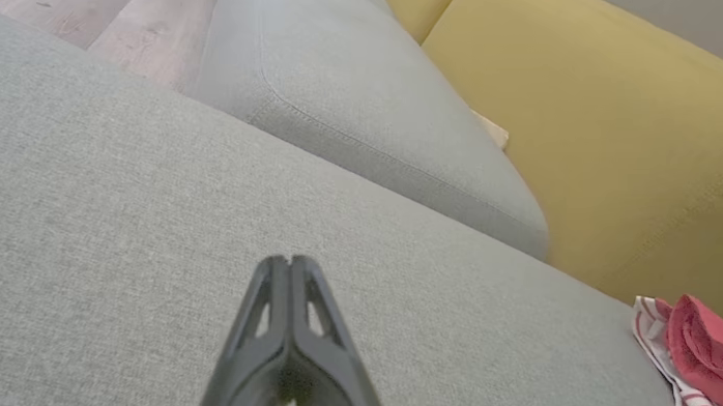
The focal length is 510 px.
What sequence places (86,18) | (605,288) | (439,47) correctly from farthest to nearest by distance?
(439,47) > (86,18) > (605,288)

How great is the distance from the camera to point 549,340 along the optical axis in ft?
1.31

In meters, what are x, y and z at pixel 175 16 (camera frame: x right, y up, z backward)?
(-0.612, 0.620, -1.630)

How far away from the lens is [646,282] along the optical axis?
2.705 ft

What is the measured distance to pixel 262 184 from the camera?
341mm

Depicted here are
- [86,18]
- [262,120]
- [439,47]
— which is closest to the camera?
[262,120]

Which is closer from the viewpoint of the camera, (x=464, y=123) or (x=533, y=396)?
(x=533, y=396)

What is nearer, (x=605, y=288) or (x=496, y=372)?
(x=496, y=372)

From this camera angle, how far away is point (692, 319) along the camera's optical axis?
1.630ft

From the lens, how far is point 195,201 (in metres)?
0.28

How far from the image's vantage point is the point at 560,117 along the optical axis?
103.9 centimetres

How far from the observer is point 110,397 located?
0.555 feet

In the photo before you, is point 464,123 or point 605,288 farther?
point 464,123

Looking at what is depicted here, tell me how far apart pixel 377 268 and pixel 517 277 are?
0.19m

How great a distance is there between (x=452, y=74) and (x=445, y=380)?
128.2 cm

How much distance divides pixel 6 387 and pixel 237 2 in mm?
990

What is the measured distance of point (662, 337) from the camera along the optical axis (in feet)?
1.72

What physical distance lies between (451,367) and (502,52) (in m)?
1.15

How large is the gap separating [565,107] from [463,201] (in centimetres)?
41.9

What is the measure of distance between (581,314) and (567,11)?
35.72 inches

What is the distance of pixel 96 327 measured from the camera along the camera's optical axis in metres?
0.18

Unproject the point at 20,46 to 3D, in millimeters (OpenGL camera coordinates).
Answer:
(-236, 110, -324)

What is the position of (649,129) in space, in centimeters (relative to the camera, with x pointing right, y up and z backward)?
(44.7, 11.3, -86.4)
